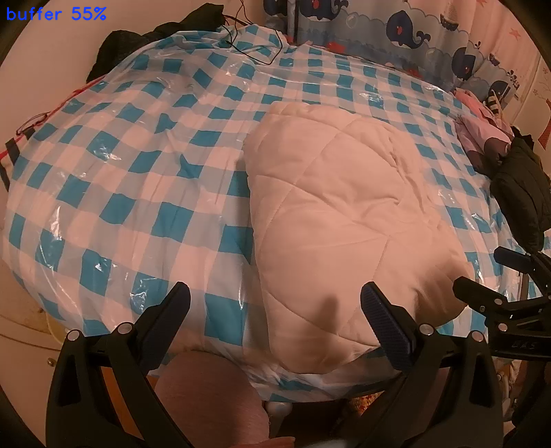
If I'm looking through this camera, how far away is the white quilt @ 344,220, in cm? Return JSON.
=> {"estimate_cm": 17.6}
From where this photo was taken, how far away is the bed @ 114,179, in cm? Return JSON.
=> {"estimate_cm": 30.0}
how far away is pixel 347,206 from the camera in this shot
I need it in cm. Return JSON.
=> {"estimate_cm": 18.6}
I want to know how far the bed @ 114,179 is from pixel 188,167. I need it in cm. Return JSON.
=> {"estimate_cm": 14.7}
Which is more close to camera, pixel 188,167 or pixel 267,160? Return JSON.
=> {"estimate": "pixel 267,160"}
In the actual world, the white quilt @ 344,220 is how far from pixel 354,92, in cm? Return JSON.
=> {"estimate_cm": 64.1}
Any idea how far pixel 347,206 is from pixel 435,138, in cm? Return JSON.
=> {"estimate_cm": 60.5}
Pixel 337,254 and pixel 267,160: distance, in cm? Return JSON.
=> {"estimate_cm": 13.0}
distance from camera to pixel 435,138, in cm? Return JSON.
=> {"estimate_cm": 49.7}
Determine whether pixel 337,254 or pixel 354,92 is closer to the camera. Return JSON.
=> {"estimate": "pixel 337,254"}
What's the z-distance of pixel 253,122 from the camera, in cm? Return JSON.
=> {"estimate_cm": 46.0}
